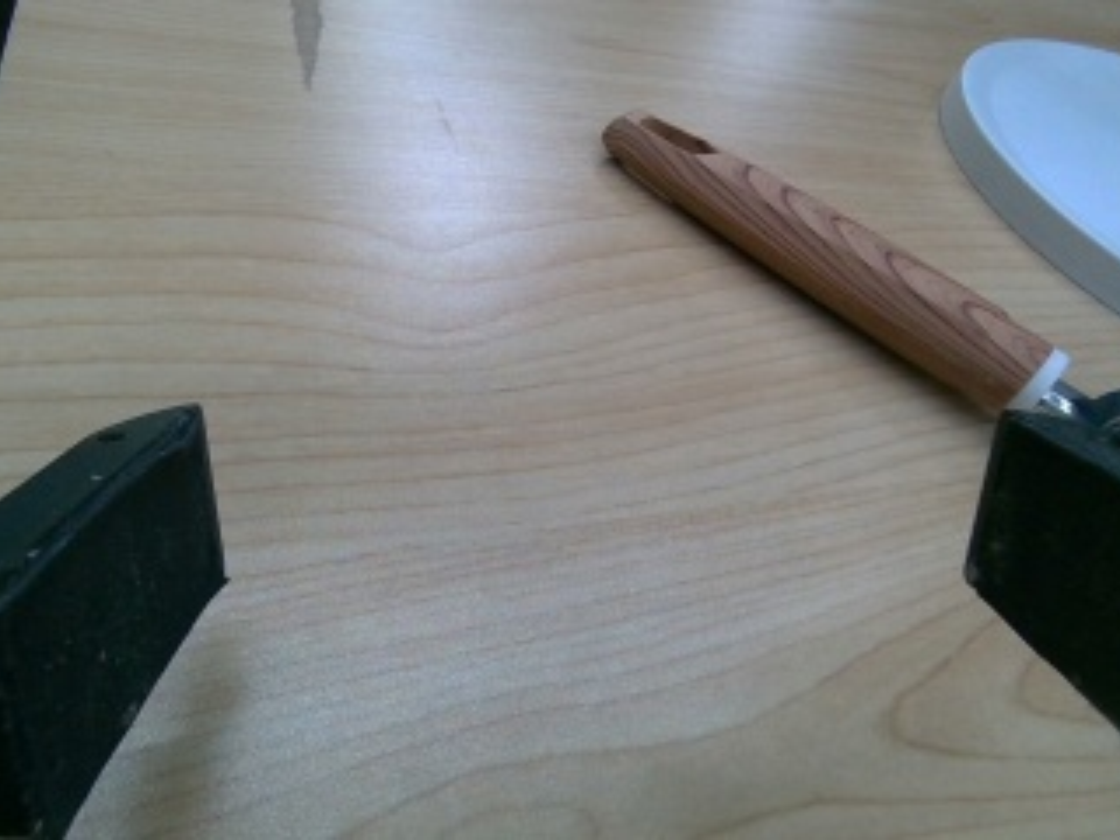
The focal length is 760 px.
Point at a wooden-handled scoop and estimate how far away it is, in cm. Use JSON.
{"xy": [887, 292], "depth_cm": 17.2}
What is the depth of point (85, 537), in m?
0.06
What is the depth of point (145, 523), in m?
0.07
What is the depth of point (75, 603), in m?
0.06
